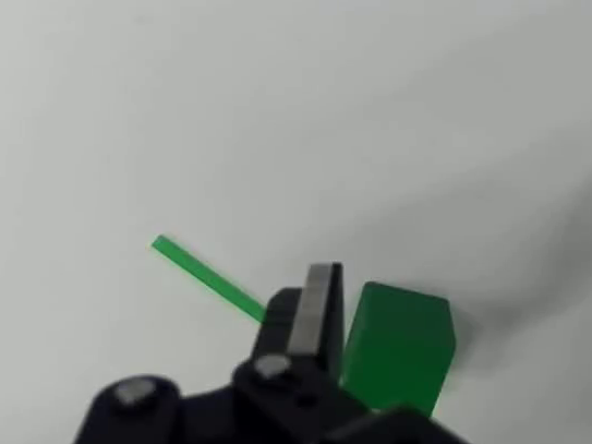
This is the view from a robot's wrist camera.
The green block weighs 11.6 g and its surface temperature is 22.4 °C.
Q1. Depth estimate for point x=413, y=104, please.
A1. About 37.7 cm.

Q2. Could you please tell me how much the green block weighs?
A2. 11.6 g

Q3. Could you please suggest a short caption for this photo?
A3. A dark gripper reaches toward green objects on a pale surface.

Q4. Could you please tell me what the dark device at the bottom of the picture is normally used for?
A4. It is a gripper, normally used for grasping and moving objects.

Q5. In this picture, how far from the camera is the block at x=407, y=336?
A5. About 37.7 cm.

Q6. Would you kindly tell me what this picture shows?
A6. The picture shows a green block and a thin green strip on a plain whitish surface, with a dark gripper in the foreground.

